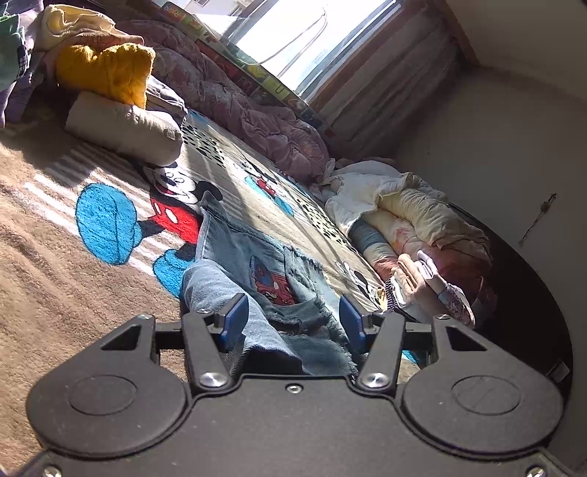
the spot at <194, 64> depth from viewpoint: 1.22 metres
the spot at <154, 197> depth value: 0.34 metres
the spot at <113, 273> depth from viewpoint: 0.19 metres
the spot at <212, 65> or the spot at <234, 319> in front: the spot at <234, 319>
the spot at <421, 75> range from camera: 1.75 metres
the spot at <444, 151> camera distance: 1.77 metres
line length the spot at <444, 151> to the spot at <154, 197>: 2.02 metres
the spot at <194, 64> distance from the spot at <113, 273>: 1.47 metres
